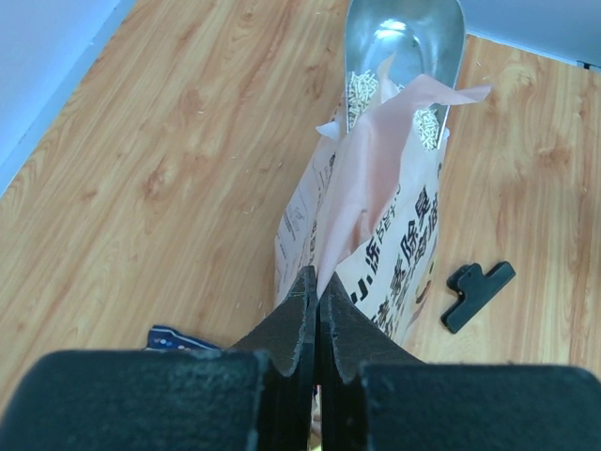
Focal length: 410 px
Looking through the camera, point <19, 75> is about 18.9 inches away.
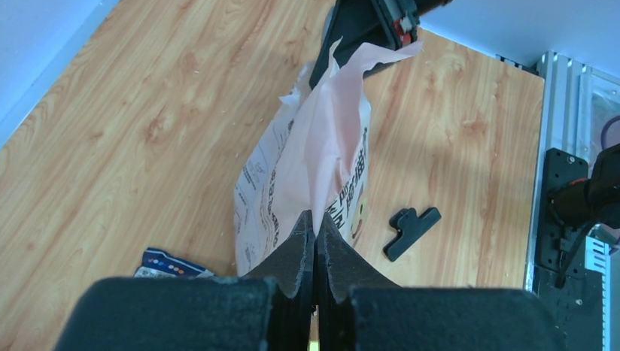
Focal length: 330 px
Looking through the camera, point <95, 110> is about 17.4 inches away.
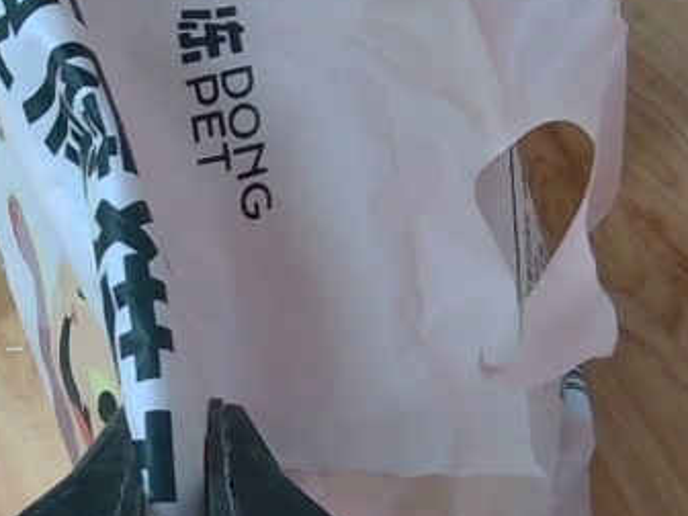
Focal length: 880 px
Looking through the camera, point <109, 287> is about 4.5 inches away.
